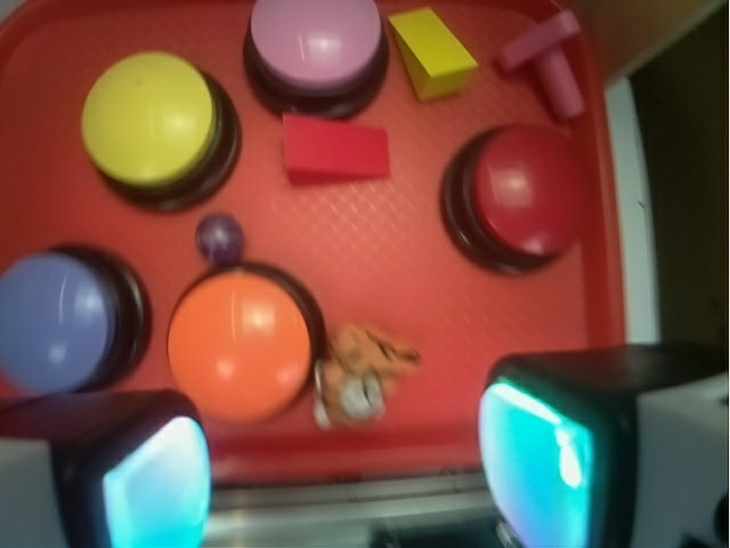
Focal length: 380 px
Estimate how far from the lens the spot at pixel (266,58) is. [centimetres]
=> 19.8 centimetres.
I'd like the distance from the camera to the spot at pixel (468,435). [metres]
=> I'd say 0.215 metres.
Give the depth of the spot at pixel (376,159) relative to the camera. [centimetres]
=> Looks like 22.1 centimetres.
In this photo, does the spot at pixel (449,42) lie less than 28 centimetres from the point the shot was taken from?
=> yes
